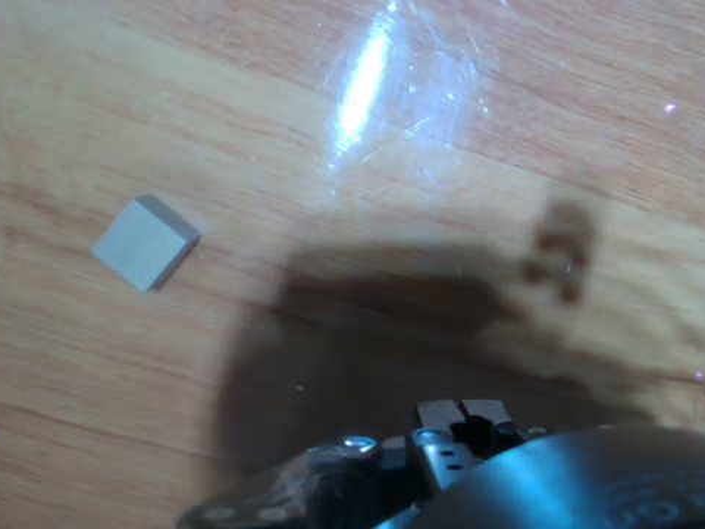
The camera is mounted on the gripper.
How much is the width of the small block at column 150, row 240? Round it. Use a full sentence.
The small block at column 150, row 240 has a width of 3 centimeters.
How much distance separates the camera from the small block at column 150, row 240? Round it. Use a full sentence.
From the look of it, the small block at column 150, row 240 is 28 centimeters from the camera.
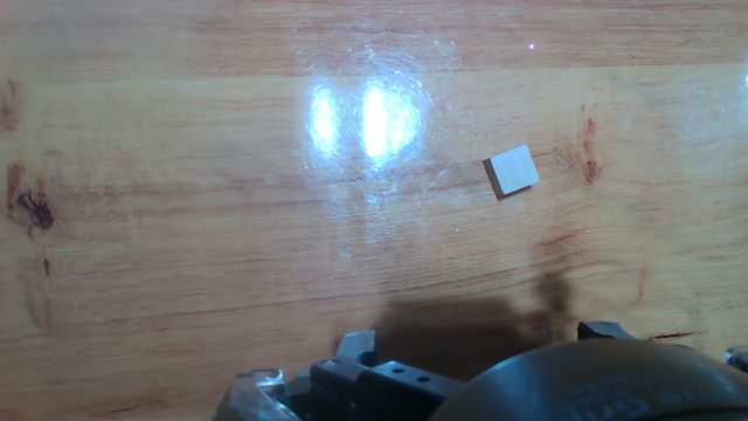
How much distance separates the camera from the small block? Round it. Use a full sentence.
From the look of it, the small block is 40 centimeters from the camera.
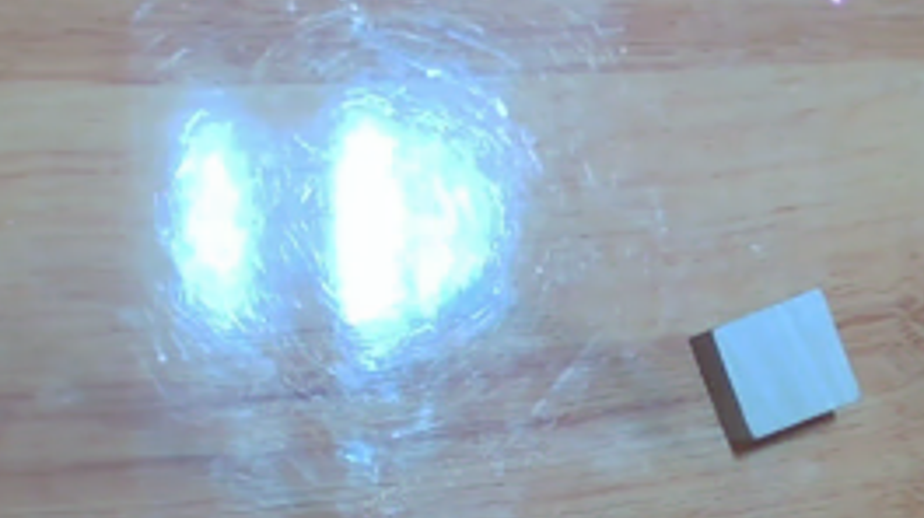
How much distance separates the camera from the small block? Round it. Use a full sentence.
From the look of it, the small block is 40 centimeters from the camera.
